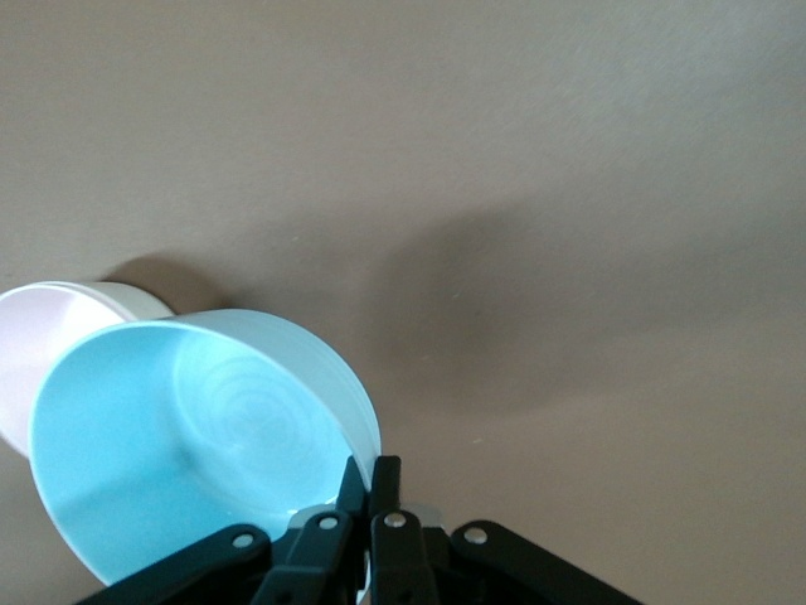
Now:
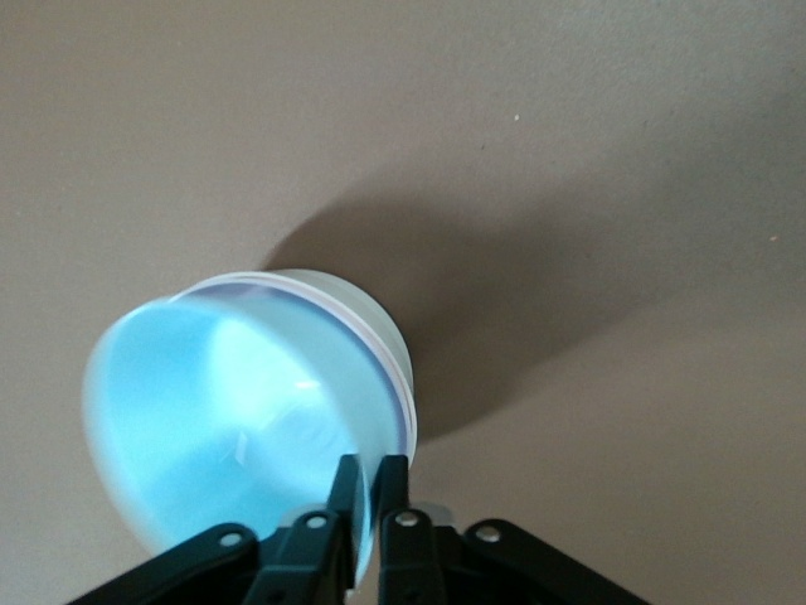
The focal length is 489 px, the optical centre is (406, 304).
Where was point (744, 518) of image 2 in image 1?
hidden
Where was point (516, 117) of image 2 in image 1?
[291, 235]
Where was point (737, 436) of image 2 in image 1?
hidden
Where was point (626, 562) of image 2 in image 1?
hidden
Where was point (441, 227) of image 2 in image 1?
[231, 285]
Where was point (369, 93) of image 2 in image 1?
[203, 186]
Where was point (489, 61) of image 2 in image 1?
[281, 196]
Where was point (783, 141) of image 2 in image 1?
[433, 302]
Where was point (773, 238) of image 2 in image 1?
[421, 355]
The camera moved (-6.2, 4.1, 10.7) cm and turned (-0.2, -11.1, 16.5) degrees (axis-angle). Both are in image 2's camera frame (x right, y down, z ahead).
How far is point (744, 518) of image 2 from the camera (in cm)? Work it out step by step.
Match in image 1: hidden, so can't triangulate
Depth by eye ≈ 21.4 cm
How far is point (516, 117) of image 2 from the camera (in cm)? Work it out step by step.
Match in image 1: (291, 235)
Lens distortion: small
Corrected for the turn = (291, 235) rotated by (0.2, 11.1, -16.5) degrees = (372, 256)
Shift in x = 372 − 516 = -144 px
Pixels from centre = 372 − 406 = -34 px
Depth = (focal length × move right − pixels from centre × move ahead) ÷ shift = (489 × (-6.2) − (-34) × 10.7) ÷ (-144) = (-3031.8 − (-363.8)) ÷ (-144) = -2668 ÷ (-144) = 18.5 cm
